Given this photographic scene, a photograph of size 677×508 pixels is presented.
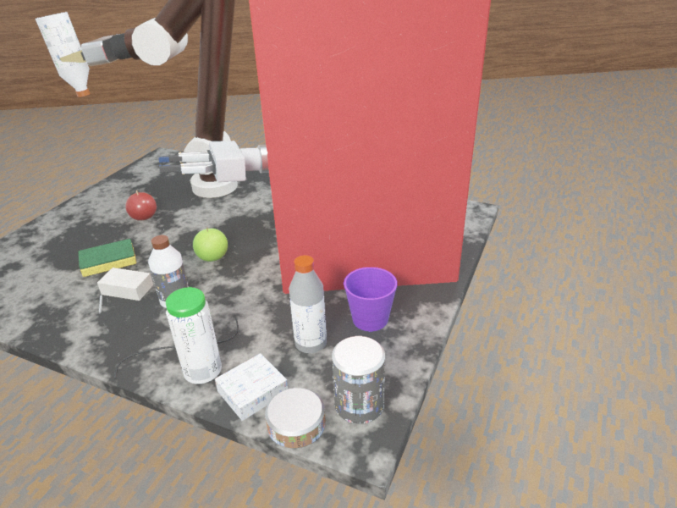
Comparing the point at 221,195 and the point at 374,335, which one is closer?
the point at 374,335

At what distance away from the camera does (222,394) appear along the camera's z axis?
82.0cm

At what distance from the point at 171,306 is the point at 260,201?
24.14 inches

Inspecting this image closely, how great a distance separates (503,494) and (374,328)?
2.364ft

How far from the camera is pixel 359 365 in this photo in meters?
0.725

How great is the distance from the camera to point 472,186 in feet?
8.882

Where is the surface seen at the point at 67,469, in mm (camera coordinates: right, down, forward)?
(-733, 582, 1446)

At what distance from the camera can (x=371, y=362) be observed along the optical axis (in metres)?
0.728

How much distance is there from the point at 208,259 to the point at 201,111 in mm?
382

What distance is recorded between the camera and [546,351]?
5.730 feet

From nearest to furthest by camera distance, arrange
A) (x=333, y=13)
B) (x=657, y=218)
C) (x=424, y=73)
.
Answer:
(x=333, y=13), (x=424, y=73), (x=657, y=218)

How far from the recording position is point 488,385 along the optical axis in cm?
163.8

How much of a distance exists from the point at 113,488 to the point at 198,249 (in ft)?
2.462

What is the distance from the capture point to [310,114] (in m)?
0.839

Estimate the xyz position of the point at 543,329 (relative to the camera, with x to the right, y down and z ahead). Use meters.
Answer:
(0.702, 0.259, 1.832)

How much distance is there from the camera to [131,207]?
124.4 centimetres

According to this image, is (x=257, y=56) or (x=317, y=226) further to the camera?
(x=317, y=226)

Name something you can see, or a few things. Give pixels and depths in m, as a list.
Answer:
- jar (193, 334): 0.789 m
- bottle (307, 306): 0.843 m
- cup (370, 288): 0.970 m
